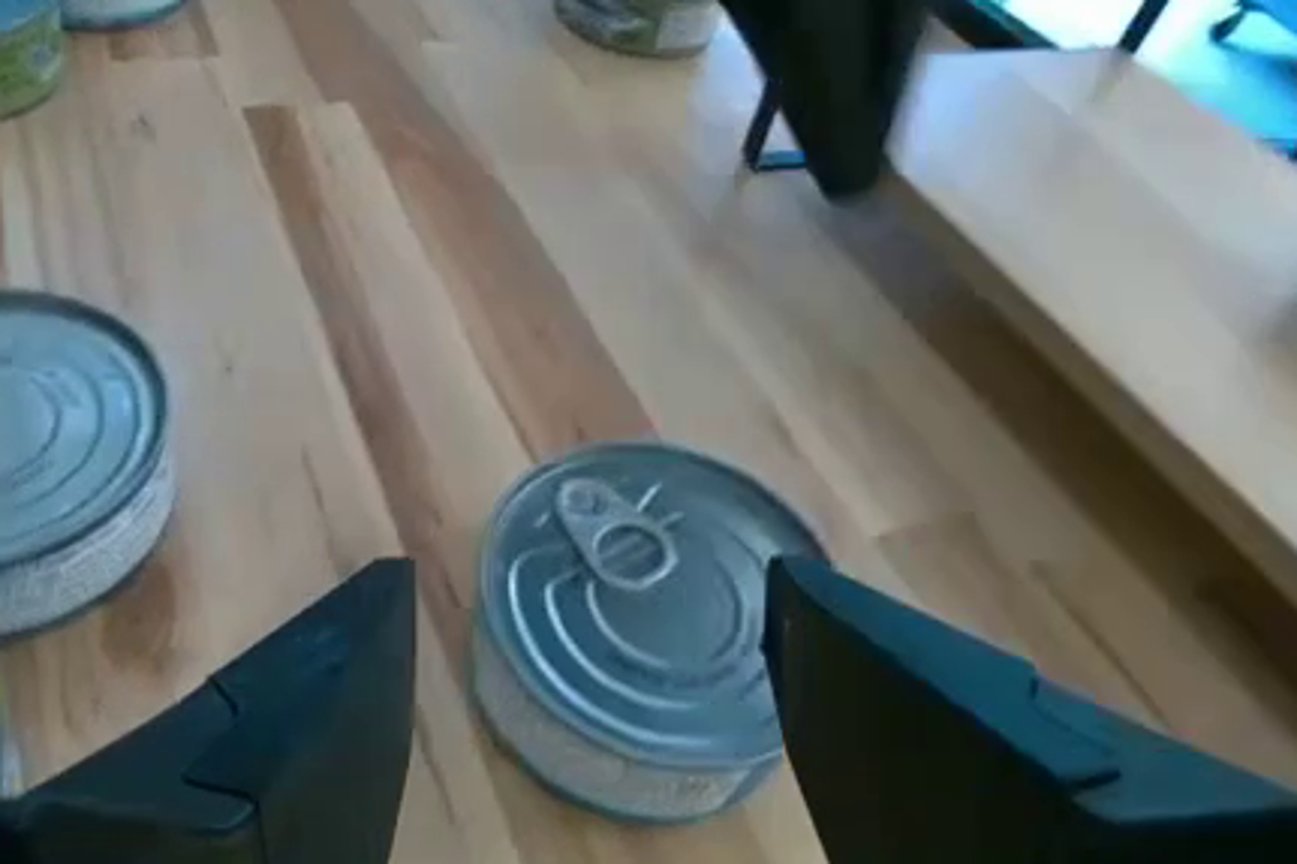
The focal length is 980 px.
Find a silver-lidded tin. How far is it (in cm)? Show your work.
Pixel: (642, 618)
Edge pixels: (598, 811), (674, 445)
Size in pixels = √((674 - 598)² + (811 - 445)²) = 374 px
Physical size ≈ 8.9 cm
Depth = focal length · physical size / size in pixels = 980 · 8.9 / 374 = 23.3 cm
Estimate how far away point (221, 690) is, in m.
0.072
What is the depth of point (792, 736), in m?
0.097
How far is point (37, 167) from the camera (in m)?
0.336
